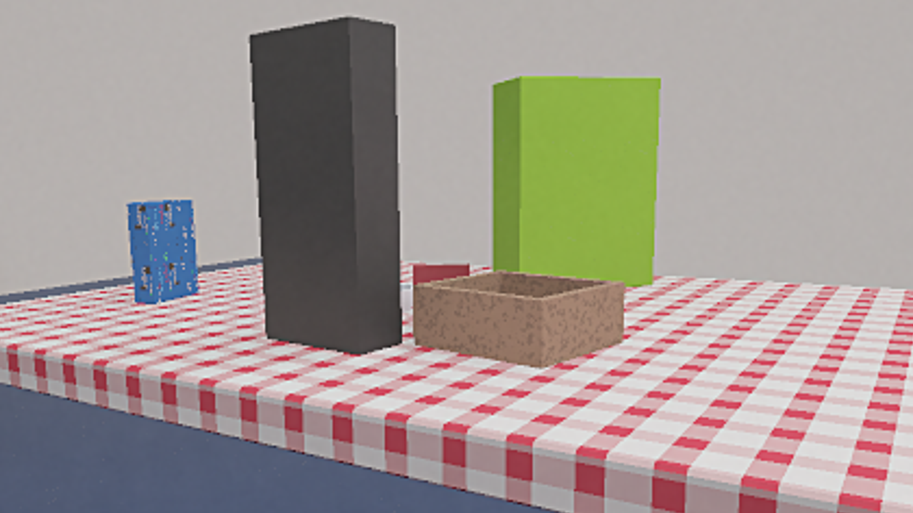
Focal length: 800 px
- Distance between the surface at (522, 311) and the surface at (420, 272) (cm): 32.6
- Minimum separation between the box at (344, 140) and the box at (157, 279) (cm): 19.6
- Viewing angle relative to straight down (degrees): 84
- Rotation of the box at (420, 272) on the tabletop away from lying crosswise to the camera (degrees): 1
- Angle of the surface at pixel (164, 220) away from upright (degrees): 0
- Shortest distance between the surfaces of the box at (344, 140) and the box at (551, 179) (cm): 21.8
